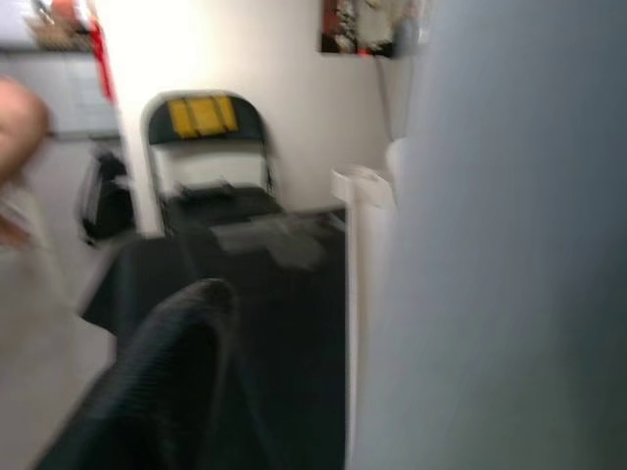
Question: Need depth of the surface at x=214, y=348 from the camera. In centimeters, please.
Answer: About 8.1cm

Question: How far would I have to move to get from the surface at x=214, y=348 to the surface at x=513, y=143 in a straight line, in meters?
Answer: About 0.069m

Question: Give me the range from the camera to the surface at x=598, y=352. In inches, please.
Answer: About 2.4in

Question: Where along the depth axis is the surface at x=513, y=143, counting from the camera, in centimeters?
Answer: About 6.9cm

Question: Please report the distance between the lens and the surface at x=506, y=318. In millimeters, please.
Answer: About 69mm

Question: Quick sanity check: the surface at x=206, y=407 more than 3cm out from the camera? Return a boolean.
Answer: True

